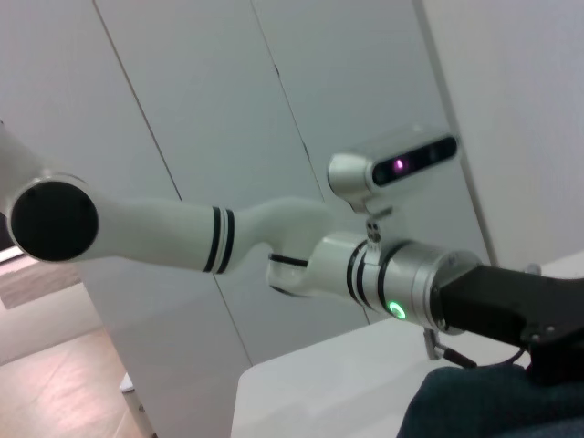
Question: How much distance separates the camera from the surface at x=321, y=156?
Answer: Around 133 cm

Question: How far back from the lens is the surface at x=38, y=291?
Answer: Around 354 cm

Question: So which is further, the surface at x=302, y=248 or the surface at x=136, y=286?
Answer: The surface at x=136, y=286

